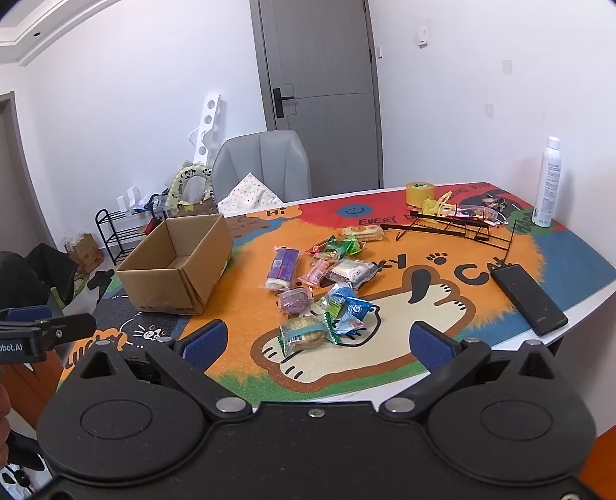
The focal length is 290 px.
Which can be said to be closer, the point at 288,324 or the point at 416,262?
the point at 288,324

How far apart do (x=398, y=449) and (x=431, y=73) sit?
1.540 meters

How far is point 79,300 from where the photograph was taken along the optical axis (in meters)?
1.788

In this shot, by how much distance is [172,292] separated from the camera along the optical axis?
1.406 feet

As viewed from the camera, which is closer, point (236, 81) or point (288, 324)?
point (288, 324)

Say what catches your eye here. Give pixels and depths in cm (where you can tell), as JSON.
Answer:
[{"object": "yellow tape roll", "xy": [420, 192], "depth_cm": 71.2}, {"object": "black wire rack", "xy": [454, 227]}, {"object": "black phone", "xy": [528, 298], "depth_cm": 37.6}, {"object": "white spray bottle", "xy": [549, 181], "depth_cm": 52.0}, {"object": "green-wrapped snack", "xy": [304, 337], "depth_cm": 37.6}]

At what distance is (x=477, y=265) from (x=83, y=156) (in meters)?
2.858

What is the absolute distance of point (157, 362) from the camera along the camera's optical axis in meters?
0.071

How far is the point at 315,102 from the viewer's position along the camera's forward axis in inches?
77.34

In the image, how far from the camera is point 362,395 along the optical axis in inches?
12.19

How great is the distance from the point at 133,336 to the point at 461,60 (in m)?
1.383

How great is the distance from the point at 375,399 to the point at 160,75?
240.3 centimetres

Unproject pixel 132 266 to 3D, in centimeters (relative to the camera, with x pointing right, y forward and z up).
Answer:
(-35.0, 46.8, -2.5)

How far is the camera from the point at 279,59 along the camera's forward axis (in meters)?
1.757

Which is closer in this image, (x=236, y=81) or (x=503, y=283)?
(x=503, y=283)

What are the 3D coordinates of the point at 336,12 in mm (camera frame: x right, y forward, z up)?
(152, 1595, 1809)

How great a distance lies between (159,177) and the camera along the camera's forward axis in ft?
6.769

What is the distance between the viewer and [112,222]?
217.2 centimetres
